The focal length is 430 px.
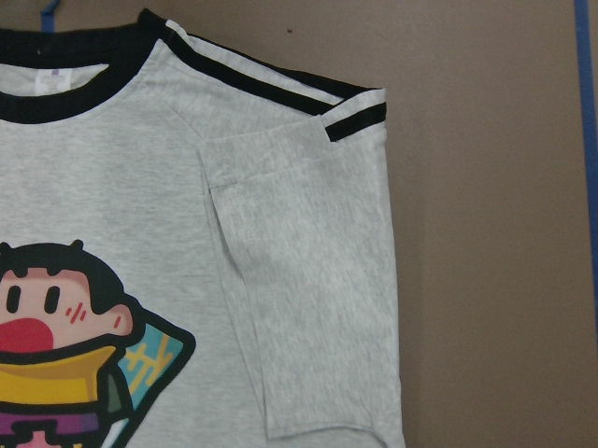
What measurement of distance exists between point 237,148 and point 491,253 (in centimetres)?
19.1

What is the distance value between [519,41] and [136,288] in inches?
13.02

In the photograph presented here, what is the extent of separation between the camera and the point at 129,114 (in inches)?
12.50

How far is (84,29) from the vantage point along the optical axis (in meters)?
0.33

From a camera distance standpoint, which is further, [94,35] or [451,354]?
[94,35]

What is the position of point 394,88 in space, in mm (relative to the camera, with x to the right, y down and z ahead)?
(69, -99, 316)

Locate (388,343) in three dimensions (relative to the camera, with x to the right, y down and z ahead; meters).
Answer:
(0.057, 0.078, 0.279)

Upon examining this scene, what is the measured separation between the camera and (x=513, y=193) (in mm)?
303

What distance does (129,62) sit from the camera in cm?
32.0

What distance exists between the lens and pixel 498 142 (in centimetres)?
30.8

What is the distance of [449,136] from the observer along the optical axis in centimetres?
30.9

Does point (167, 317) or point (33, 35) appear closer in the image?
point (167, 317)

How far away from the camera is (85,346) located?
298 millimetres

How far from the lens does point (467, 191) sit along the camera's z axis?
0.30m

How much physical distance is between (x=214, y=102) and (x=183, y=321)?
0.520 ft

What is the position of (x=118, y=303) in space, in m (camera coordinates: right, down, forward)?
(-0.127, 0.057, 0.302)

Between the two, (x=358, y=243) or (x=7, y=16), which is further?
(x=7, y=16)

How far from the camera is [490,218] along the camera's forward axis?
0.987 feet

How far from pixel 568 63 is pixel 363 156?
175mm

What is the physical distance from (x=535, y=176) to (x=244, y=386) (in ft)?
0.82

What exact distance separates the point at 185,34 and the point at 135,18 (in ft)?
0.15
